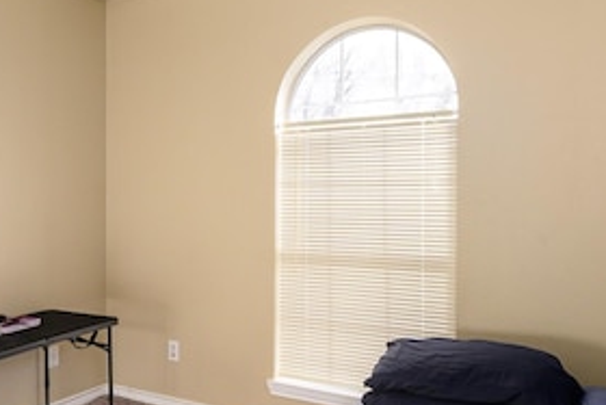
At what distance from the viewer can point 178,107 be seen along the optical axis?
3.64 metres

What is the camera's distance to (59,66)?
11.5ft

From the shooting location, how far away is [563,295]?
110 inches

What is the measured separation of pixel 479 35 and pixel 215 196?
5.27 feet

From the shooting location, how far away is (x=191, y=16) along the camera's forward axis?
3596 millimetres

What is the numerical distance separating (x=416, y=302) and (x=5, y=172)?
2253 mm

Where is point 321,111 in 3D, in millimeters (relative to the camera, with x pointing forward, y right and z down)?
(3378, 77, -495)

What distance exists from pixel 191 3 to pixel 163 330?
6.51 ft

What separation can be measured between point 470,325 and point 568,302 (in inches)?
16.2

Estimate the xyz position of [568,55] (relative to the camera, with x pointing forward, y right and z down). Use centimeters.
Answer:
(279, 109, -63)

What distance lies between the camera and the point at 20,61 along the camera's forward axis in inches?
127

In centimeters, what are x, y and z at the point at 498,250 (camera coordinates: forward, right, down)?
(291, 84, 21)

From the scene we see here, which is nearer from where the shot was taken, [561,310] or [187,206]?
[561,310]

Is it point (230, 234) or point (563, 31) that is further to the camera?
point (230, 234)

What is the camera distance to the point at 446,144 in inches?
121

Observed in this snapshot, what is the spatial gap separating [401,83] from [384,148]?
0.34m

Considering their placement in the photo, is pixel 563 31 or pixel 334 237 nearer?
pixel 563 31

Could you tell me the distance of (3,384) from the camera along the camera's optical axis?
124 inches

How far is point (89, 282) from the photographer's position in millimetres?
3776

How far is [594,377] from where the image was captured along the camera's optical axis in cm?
275

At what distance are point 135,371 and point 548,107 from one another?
8.98ft
